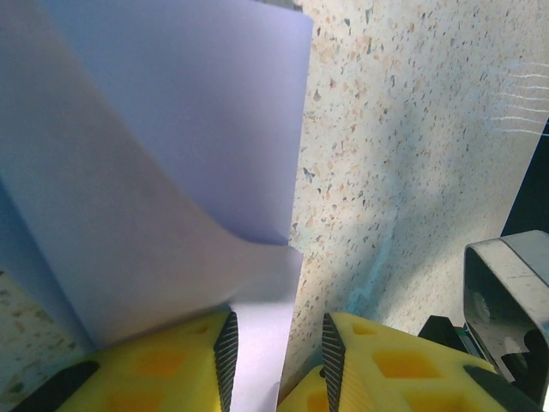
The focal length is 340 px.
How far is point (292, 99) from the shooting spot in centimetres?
8.5

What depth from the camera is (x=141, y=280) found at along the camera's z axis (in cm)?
6.9

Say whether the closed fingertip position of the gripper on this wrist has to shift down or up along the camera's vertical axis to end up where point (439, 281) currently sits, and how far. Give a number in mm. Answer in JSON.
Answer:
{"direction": "down", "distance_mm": 33}

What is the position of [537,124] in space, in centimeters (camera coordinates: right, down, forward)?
(33.4, -10.3, 41.9)

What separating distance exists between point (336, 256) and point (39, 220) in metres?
0.102

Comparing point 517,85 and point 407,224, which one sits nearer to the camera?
point 407,224

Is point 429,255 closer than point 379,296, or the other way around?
point 379,296

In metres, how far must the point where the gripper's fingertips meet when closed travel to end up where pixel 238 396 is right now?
0.036

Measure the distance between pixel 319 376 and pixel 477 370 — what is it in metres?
0.091

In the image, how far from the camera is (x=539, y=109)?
39.2 centimetres

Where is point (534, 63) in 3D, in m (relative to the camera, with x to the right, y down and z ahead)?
(0.226, -0.124, 0.287)

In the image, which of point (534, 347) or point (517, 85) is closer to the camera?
point (534, 347)

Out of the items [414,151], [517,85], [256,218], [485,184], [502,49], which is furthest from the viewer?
[485,184]

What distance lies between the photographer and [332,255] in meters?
0.129

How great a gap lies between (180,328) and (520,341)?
106 mm

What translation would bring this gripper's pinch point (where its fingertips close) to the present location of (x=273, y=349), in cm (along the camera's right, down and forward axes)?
(-0.2, 1.7, 2.5)

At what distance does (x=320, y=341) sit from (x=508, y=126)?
0.889 ft

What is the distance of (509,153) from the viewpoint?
0.340 m

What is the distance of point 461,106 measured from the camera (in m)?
0.184

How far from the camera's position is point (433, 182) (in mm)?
191

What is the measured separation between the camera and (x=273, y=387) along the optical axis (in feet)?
0.413

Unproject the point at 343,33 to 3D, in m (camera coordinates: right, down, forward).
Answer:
(0.019, -0.047, 0.092)

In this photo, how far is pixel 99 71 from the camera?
52 mm

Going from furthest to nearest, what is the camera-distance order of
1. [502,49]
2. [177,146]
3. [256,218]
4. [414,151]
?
[502,49]
[414,151]
[256,218]
[177,146]

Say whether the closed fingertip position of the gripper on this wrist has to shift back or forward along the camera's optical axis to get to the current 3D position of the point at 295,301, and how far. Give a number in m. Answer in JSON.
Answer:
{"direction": "forward", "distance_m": 0.027}

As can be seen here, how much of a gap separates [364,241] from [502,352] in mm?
63
